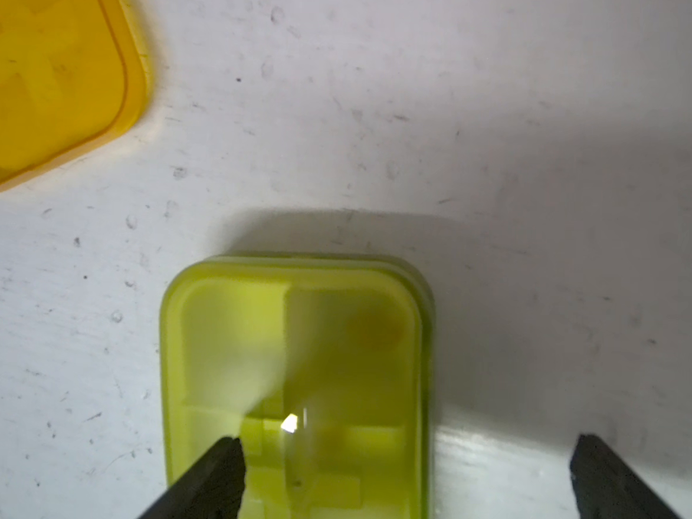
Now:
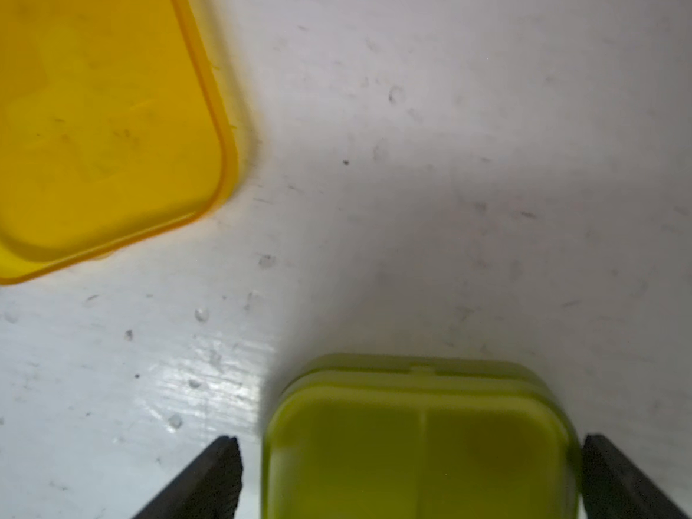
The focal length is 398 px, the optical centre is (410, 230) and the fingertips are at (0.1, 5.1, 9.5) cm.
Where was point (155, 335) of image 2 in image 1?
[97, 241]
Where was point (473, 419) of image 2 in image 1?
[331, 291]
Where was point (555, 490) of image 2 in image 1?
[414, 360]
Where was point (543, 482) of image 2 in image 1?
[403, 352]
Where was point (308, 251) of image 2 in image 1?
[213, 162]
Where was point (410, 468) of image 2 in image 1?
[283, 337]
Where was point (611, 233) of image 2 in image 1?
[479, 131]
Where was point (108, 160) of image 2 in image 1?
[49, 91]
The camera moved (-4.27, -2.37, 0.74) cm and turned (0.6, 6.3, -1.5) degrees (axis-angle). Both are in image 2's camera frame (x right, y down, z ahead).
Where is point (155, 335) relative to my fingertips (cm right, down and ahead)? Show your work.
In image 1: (97, 241)
Lens distortion: small
Corrected for the turn = (97, 241) rotated by (-0.6, -6.3, 1.5) degrees = (19, 237)
Disparity in x = 19 - 155 = -136 px
Pixels from centre = 19 - 410 = -391 px
Depth = (focal length * move right - pixels from centre * move ahead) / disparity = (398 * (-4.27) - (-391) * 0.74) / (-136) = (-1699.46 - (-289.34)) / (-136) = -1410.12 / (-136) = 10.4 cm
Right of the camera = (x - centre x) * depth / focal length = (155 - 410) * 10.4 / 398 = -6.7 cm
Down from the camera = (y - centre y) * depth / focal length = (335 - 230) * 10.4 / 398 = 2.7 cm
Offset = (right, down, depth) - fingertips = (-6.7, 2.7, 10.4) - (0.1, 5.1, 9.5) = (-6.8, -2.4, 0.9) cm
Between the fingers? no
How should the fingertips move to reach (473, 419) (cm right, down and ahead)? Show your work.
In image 1: (331, 291)
Lens distortion: small
Corrected for the turn = (331, 291) rotated by (-0.6, -6.3, 1.5) degrees = (282, 294)
Disparity in x = 282 - 473 = -191 px
Pixels from centre = 282 - 410 = -128 px
Depth = (focal length * move right - pixels from centre * move ahead) / disparity = (398 * (-4.27) - (-128) * 0.74) / (-191) = (-1699.46 - (-94.72)) / (-191) = -1604.74 / (-191) = 8.4 cm
Right of the camera: about 1.3 cm
Down from the camera: about 3.7 cm
Offset = (right, down, depth) - fingertips = (1.3, 3.7, 8.4) - (0.1, 5.1, 9.5) = (1.2, -1.4, -1.1) cm
Between the fingers? maybe
